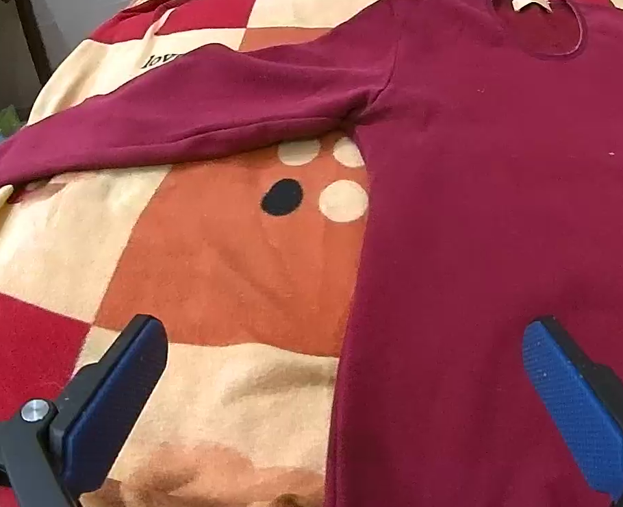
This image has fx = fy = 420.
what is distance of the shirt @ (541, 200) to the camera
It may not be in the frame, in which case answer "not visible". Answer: I'd estimate 230 millimetres.
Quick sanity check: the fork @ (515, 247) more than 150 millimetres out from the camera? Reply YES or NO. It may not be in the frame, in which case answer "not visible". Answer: not visible
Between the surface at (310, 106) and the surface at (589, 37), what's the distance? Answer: About 297 millimetres, straight-line.
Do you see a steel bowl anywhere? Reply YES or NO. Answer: NO
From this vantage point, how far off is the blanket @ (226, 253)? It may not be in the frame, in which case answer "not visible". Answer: Roughly 243 millimetres from the viewpoint.
